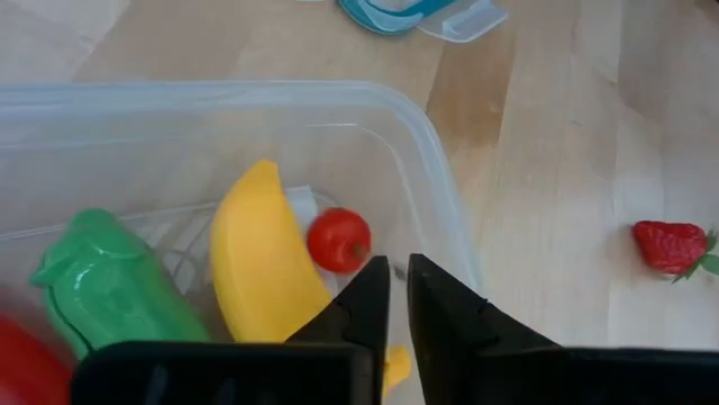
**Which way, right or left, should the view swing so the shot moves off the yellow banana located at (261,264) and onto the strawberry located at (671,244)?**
Right.

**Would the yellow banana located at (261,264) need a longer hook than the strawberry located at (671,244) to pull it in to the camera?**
No.

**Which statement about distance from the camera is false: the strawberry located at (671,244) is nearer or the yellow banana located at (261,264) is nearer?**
The strawberry is nearer.

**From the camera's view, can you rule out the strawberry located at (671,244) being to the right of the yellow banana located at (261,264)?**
No.

